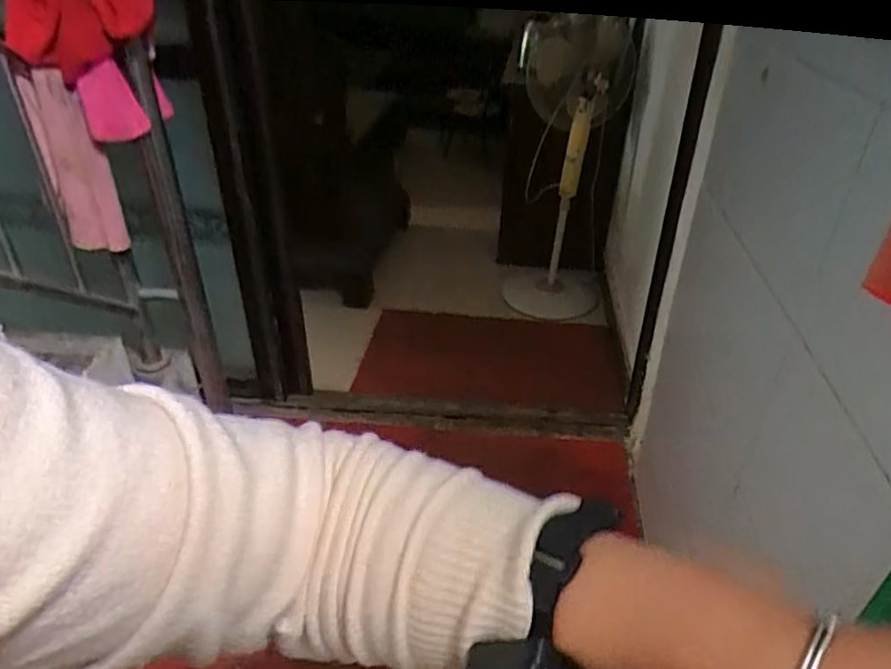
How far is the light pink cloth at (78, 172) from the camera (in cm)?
128.0
